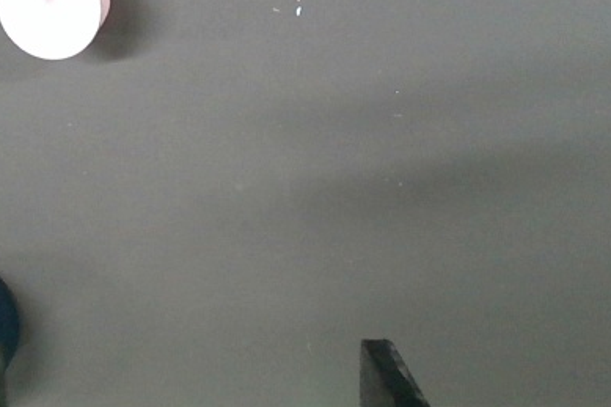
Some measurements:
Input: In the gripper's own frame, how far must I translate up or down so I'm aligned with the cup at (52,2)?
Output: 0.156 metres up.
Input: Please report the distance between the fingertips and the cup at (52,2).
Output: 0.414 metres.
